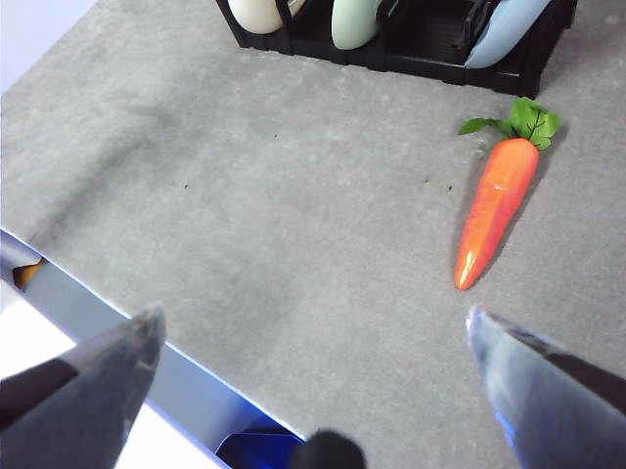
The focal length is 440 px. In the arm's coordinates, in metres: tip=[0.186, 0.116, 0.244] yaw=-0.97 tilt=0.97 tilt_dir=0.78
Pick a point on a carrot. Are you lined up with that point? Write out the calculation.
Carrot: at (531, 126)
Going straight down, the gripper lands at: (397, 439)
Gap right in the picture ≈ 0.143 m
Gap up in the picture ≈ 0.244 m
Picture right, in the arm's axes = (cos(yaw), sin(yaw)) = (cos(-0.97), sin(-0.97)) = (0.565, -0.825)
Picture up, in the arm's axes = (-sin(yaw), cos(yaw)) = (0.825, 0.565)
Move = gap right × picture right + gap up × picture up = 0.143 × (0.565, -0.825) + 0.244 × (0.825, 0.565) = (0.282, 0.020) m
New position = tip + move = (0.186, 0.116) + (0.282, 0.020) = (0.468, 0.136) m
Length of the move = √(0.282² + 0.020²) = 0.283 m
Lined up (within 0.02 m)? 0.283 ≥ 0.02, so no
